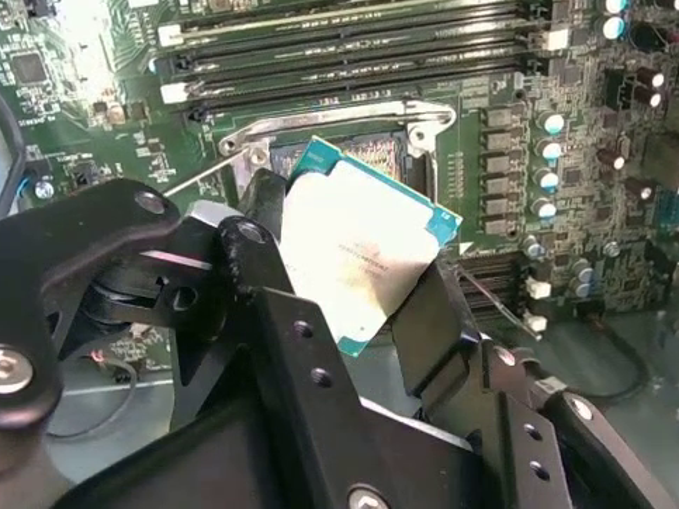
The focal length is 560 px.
Using depth, how far is the surface at (432, 7) from the surface at (156, 484)?
A. 13 centimetres
B. 8 centimetres
C. 21 centimetres
C
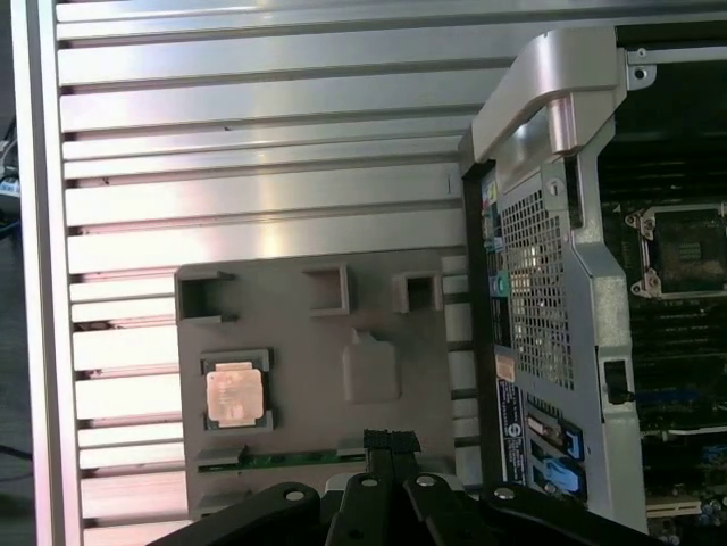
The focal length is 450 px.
Using depth, how far is the surface at (236, 529) from the surface at (511, 149)?
A. 28 centimetres
B. 17 centimetres
C. 80 centimetres
D. 48 centimetres
A
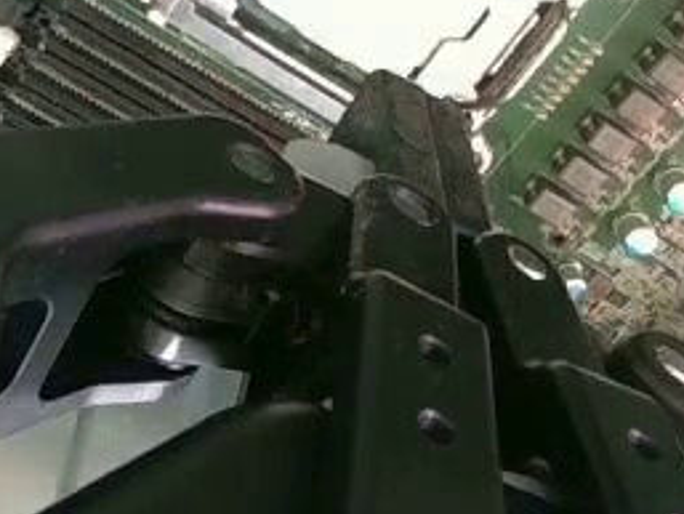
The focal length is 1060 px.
Using depth, how far is the surface at (586, 467) from the surface at (320, 406)?
A. 2 centimetres
B. 1 centimetre
A
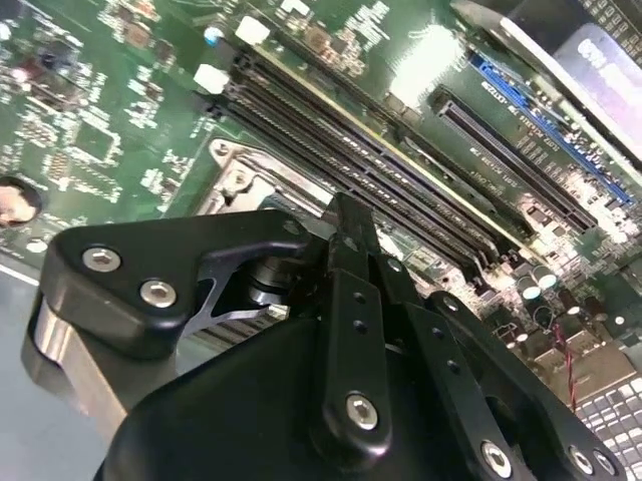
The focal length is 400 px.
Using depth, how far is the surface at (344, 342) from the surface at (21, 49)?
A. 28 centimetres
B. 9 centimetres
C. 16 centimetres
C
